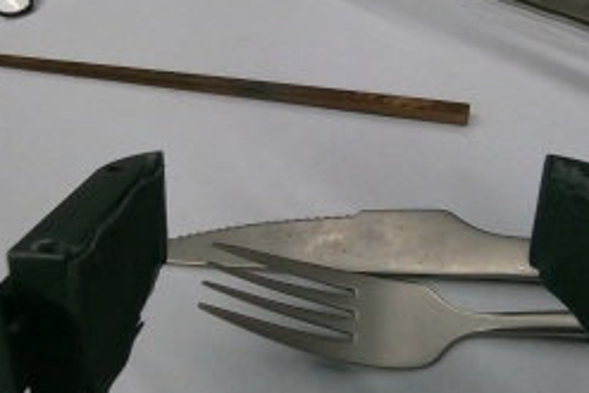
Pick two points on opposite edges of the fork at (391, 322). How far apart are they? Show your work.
Physical size ≈ 2.1 cm
Opposite edges: (383, 364), (400, 283)
Size in the image = √((400 − 383)² + (364 − 283)²) = 83 px
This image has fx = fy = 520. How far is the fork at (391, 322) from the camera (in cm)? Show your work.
Depth = focal length × physical size / size in the image = 520 × 2.1 / 83 = 13.2 cm
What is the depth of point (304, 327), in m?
0.14
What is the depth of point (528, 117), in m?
0.17
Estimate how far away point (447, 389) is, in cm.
12.0
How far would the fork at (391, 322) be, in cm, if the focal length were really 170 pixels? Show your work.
Depth = focal length × physical size / size in the image = 170 × 2.1 / 83 = 4.3 cm
